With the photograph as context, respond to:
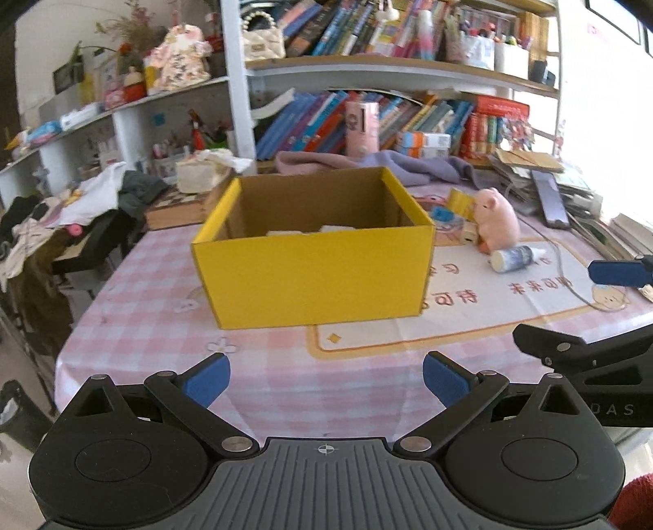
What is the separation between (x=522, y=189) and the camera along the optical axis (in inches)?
24.57

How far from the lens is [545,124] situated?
789 mm

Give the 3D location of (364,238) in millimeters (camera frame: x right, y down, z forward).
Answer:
(33, -40, 277)

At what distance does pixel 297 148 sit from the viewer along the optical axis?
78.1cm

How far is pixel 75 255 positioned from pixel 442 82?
1.146m

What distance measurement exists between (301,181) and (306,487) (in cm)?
44.3

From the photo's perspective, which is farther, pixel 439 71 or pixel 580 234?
pixel 439 71

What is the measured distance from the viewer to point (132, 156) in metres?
0.758

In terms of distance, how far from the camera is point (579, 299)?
0.344 meters

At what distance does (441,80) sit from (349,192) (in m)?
0.698

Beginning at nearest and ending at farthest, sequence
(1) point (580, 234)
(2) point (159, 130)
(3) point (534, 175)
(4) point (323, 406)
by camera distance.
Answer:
(4) point (323, 406)
(1) point (580, 234)
(3) point (534, 175)
(2) point (159, 130)

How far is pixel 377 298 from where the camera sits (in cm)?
32.3

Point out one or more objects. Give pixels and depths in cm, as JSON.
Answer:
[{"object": "yellow cardboard box", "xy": [314, 269], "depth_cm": 29.4}, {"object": "chessboard box", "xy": [176, 206], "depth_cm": 55.7}, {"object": "chair", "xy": [102, 236], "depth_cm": 55.4}]

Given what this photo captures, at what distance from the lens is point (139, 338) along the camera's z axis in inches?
12.91

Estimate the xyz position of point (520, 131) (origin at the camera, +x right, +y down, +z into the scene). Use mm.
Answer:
(576, -452, 702)

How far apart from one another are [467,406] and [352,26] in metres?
0.866

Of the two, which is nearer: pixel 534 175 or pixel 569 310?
pixel 569 310

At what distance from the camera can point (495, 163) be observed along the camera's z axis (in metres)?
0.698
